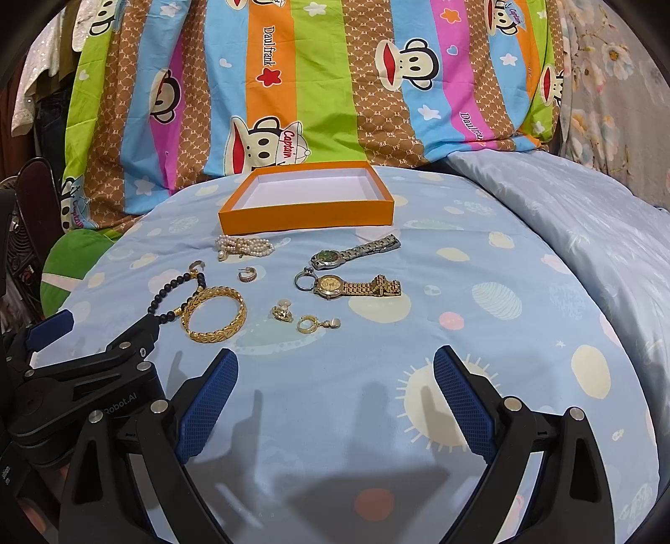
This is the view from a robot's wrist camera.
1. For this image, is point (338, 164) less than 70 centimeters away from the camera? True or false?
True.
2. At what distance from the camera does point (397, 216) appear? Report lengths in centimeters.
31.8 centimeters.
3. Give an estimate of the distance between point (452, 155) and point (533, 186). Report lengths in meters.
0.210 meters.
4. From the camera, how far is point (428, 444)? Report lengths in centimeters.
11.6 centimeters.
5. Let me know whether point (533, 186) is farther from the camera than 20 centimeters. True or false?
True.
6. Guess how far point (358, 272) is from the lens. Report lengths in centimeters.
23.2 centimeters.
